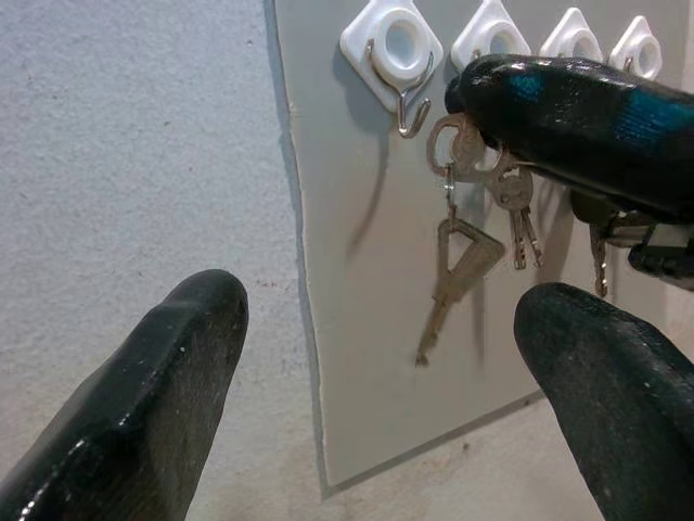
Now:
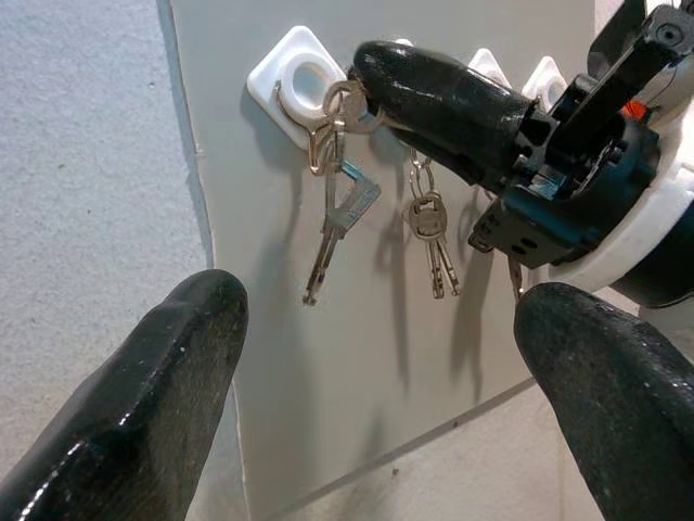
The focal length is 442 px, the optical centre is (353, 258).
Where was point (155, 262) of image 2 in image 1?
[248, 221]
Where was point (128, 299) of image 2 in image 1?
[223, 257]
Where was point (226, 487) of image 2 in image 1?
[307, 449]
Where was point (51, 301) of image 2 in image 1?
[155, 255]
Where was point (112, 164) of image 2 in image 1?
[211, 122]
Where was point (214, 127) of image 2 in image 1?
[307, 87]
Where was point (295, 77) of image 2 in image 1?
[388, 35]
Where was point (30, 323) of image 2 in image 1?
[136, 276]
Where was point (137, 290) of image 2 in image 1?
[231, 248]
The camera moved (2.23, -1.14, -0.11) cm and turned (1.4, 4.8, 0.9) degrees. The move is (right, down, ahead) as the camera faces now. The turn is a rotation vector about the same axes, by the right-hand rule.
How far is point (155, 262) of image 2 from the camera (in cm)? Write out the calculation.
Same point in image 1: (248, 221)
Lens distortion: small
Without the rotation = (248, 221) rotated by (-1.4, -4.8, -0.9) degrees = (208, 233)
Parallax in x = 208 - 155 = 53 px
Pixels from centre = 208 - 353 = -145 px
Depth = (focal length * move right - pixels from centre * move ahead) / parallax = (442 * 2.23 - (-145) * (-0.11)) / 53 = (985.66 - 15.95) / 53 = 969.71 / 53 = 18.3 cm
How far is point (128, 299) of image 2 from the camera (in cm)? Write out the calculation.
Same point in image 1: (223, 257)
Lens distortion: small
Without the rotation = (223, 257) rotated by (-1.4, -4.8, -0.9) degrees = (182, 270)
Parallax in x = 182 - 128 = 54 px
Pixels from centre = 182 - 353 = -171 px
Depth = (focal length * move right - pixels from centre * move ahead) / parallax = (442 * 2.23 - (-171) * (-0.11)) / 54 = (985.66 - 18.81) / 54 = 966.85 / 54 = 17.9 cm
